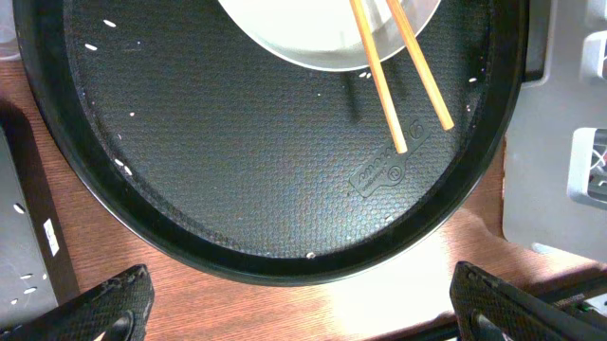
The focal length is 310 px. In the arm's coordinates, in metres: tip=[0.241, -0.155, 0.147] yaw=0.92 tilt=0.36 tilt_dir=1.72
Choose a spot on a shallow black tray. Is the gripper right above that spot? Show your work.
Shallow black tray: pixel (260, 183)
Going straight down, the gripper lands at: (252, 176)
Error right in the picture ≈ 0.007 m
Error up in the picture ≈ -0.006 m
Picture right, in the arm's axes = (cos(yaw), sin(yaw)) = (cos(0.92), sin(0.92)) = (0.606, 0.796)
Picture up, in the arm's axes = (-sin(yaw), cos(yaw)) = (-0.796, 0.606)
Move = error right × picture right + error up × picture up = 0.007 × (0.606, 0.796) + (-0.006) × (-0.796, 0.606) = (0.009, 0.002) m
Goal = tip + move = (0.241, -0.155) + (0.009, 0.002) = (0.250, -0.153) m
Distance to move = √(0.009² + 0.002²) = 0.009 m
Lined up (within 0.02 m)? 0.009 < 0.02, so yes
